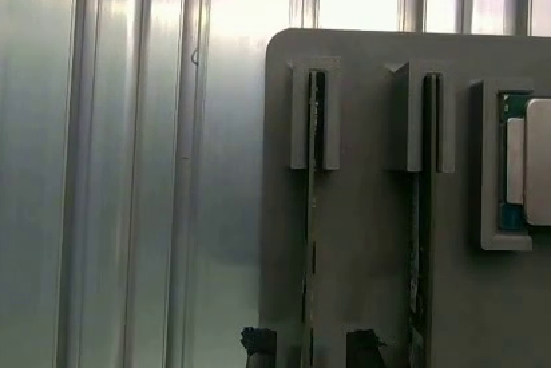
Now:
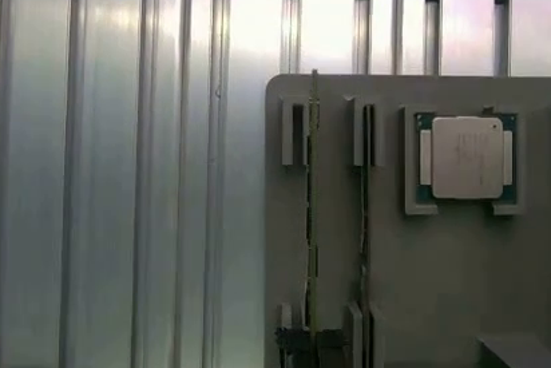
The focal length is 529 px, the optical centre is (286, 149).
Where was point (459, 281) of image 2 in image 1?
out of view
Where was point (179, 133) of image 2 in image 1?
[134, 116]
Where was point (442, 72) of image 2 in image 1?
[533, 35]
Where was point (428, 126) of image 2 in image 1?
[520, 112]
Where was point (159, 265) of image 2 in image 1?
[99, 317]
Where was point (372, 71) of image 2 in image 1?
[428, 30]
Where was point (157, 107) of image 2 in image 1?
[100, 76]
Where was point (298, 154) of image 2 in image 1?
[316, 151]
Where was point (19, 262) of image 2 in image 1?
out of view
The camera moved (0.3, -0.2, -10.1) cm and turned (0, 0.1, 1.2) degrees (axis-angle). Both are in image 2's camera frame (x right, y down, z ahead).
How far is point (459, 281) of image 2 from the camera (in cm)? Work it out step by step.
In image 1: out of view, so can't triangulate
Depth by eye ≈ 28.6 cm
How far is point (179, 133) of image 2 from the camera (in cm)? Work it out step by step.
In image 1: (134, 116)
Lens distortion: small
Without the rotation = (134, 116) rotated by (0, -0.1, -1.2) degrees = (132, 119)
Parallax in x = 132 - 179 = -47 px
Pixels from centre = 132 - 286 = -154 px
Depth = (focal length × move right - pixels from centre × move ahead) / parallax = (529 × 0.3 - (-154) × (-10.1)) / (-47) = (158.7 - 1555.4) / (-47) = -1396.7 / (-47) = 29.7 cm
